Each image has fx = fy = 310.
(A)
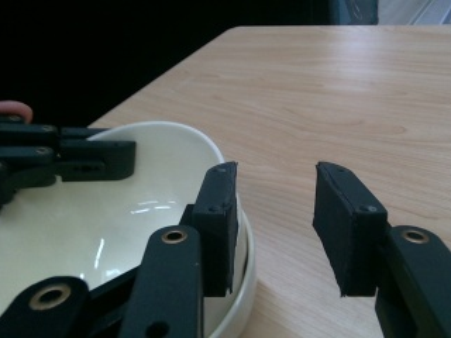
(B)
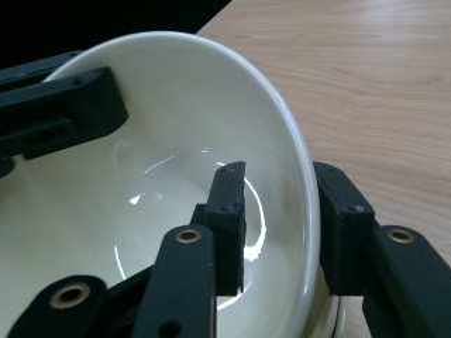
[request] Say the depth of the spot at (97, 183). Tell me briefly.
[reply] That's 13.1 centimeters.
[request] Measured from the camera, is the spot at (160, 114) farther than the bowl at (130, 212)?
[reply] no
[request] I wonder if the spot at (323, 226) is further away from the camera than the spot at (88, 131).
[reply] no
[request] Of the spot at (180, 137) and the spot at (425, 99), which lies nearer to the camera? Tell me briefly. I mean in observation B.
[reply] That would be the spot at (180, 137).
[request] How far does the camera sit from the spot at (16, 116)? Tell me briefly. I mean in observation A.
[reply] Estimated at 19.9 centimeters.
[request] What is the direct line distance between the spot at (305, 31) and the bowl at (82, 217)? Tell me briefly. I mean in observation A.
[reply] They're about 48.3 centimeters apart.
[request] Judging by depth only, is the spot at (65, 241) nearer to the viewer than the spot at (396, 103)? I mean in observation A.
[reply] yes
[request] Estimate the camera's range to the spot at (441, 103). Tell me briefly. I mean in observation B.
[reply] I'd say 22.4 centimeters.
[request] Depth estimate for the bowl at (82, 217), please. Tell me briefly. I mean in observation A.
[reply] I'd estimate 18.8 centimeters.
